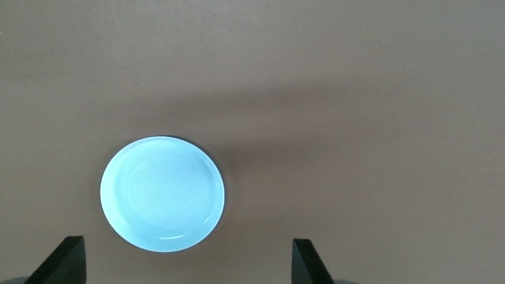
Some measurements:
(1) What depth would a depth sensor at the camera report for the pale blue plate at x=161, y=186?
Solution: 53.9 cm
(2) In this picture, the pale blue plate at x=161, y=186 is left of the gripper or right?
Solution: left
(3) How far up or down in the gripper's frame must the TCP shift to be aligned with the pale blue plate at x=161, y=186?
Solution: down 8.6 cm
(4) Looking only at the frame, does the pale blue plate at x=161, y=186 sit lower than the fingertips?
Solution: no
